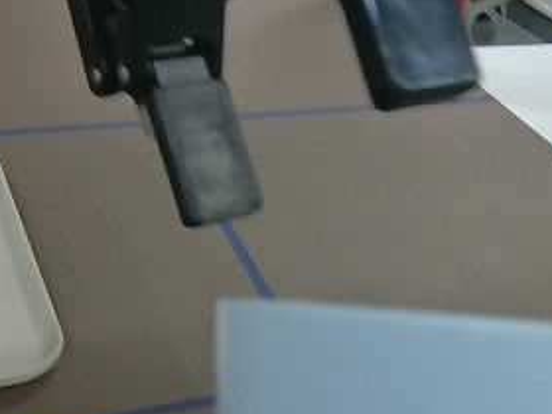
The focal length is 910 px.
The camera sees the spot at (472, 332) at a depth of 103 mm.
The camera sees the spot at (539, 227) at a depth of 830 mm.
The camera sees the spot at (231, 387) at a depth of 115 mm.
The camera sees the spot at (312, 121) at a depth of 979 mm.
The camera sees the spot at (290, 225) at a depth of 796 mm.
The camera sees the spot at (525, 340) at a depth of 103 mm.
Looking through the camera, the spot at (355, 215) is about 822 mm away.
